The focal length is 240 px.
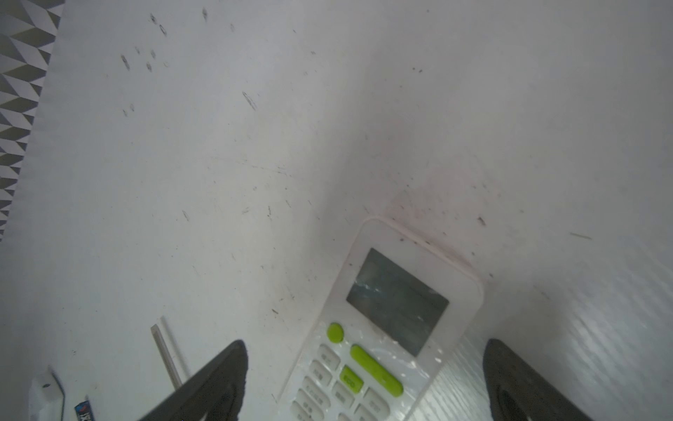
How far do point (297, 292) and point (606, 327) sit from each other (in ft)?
0.422

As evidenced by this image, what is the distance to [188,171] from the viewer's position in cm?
17.3

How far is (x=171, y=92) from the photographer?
17.9 cm

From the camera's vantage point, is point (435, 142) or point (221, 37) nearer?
point (435, 142)

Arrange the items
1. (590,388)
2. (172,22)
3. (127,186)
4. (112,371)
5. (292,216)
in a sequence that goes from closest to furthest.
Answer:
(590,388) < (292,216) < (172,22) < (127,186) < (112,371)

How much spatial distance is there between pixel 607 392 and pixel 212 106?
0.772 ft

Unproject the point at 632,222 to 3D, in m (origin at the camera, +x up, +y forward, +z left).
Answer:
(0.000, 0.074, -0.087)

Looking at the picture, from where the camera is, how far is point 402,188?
10.5cm

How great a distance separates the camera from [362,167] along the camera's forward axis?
0.370 feet

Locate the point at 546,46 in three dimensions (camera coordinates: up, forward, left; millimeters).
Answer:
(57, 81, -65)

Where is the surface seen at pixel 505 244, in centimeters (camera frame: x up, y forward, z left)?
(-0.8, 8.9, -5.6)

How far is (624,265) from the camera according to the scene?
0.075m

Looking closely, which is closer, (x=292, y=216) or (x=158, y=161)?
(x=292, y=216)

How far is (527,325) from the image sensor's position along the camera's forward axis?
0.087 meters

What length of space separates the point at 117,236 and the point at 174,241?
0.095 metres

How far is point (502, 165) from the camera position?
8.8 centimetres

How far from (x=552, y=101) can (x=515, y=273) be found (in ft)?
0.190

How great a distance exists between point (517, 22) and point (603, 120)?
0.043 metres

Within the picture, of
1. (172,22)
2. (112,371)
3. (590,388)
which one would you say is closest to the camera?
(590,388)

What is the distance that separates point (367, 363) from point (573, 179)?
4.17 inches

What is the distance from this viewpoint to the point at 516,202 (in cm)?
8.7

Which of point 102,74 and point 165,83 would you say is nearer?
point 165,83

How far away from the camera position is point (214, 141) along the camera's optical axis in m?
0.159
